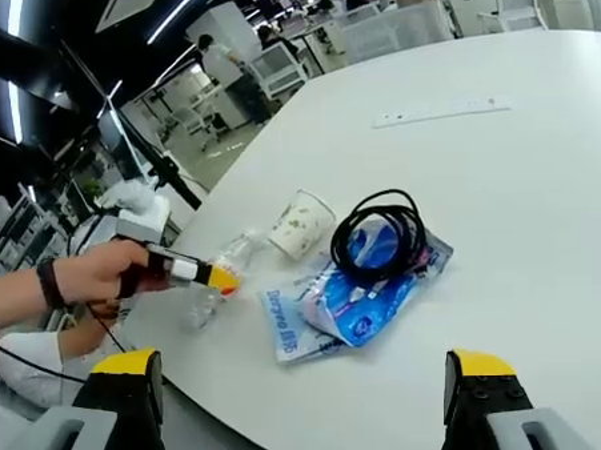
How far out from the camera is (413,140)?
452mm

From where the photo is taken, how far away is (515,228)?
24.6cm

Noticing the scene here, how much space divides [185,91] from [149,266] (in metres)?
5.240

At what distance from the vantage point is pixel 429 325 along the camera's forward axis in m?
0.235

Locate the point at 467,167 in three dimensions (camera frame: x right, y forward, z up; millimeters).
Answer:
(236, 345, 83)

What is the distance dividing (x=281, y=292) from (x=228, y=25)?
5018mm

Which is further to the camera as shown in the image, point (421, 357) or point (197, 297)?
point (197, 297)

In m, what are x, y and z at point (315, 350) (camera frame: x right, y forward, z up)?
(0.015, 0.269, -0.129)

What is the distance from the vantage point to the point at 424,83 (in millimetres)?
596

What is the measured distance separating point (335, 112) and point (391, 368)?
0.658 meters

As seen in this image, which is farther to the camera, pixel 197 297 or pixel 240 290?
pixel 197 297

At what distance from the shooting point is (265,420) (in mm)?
242

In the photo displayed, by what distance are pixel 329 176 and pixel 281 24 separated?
372.8 centimetres

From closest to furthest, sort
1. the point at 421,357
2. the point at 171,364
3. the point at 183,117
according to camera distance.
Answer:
the point at 421,357, the point at 171,364, the point at 183,117

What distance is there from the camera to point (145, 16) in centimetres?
301.5

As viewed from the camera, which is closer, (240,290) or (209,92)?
(240,290)

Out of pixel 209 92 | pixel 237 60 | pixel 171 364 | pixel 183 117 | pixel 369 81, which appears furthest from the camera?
pixel 183 117

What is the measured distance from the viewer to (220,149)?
13.244ft

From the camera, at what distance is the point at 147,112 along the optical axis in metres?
4.448

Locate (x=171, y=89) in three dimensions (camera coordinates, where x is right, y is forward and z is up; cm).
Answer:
(-239.0, 442.0, 253.4)

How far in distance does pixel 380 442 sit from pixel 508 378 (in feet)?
0.550

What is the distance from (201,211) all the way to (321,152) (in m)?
0.343

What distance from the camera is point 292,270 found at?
1.261 feet
